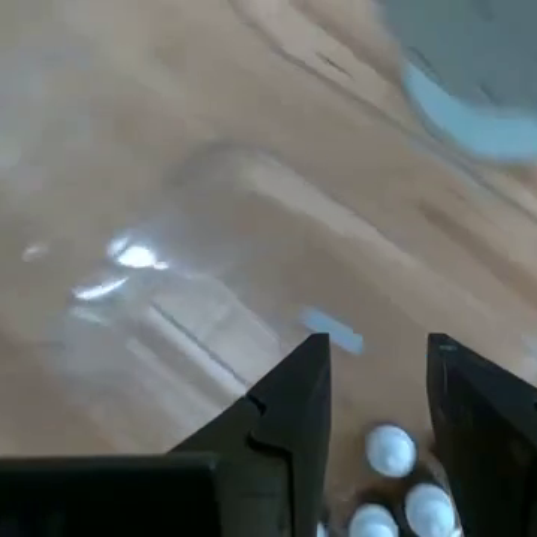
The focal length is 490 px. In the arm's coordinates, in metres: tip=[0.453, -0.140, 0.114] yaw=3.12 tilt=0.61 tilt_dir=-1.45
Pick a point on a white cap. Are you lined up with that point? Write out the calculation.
White cap: at (391, 446)
Where the gripper would land if lowered vertically: (385, 372)
Offset right in the image ~ 0.002 m
Offset up in the image ~ -0.032 m
Image right, in the arm's axes = (cos(yaw), sin(yaw)) = (cos(3.12), sin(3.12)) = (-1.000, 0.022)
Image up, in the arm's axes = (-sin(yaw), cos(yaw)) = (-0.022, -1.000)
Move = offset right * image right + offset up * image up = 0.002 * (-1.000, 0.022) + (-0.032) * (-0.022, -1.000) = (-0.001, 0.032) m
New position = tip + move = (0.453, -0.140) + (-0.001, 0.032) = (0.452, -0.108) m
Length of the move = sqrt((-0.001)**2 + 0.032**2) = 0.032 m
Lined up (within 0.02 m)? 0.032 >= 0.02, so no
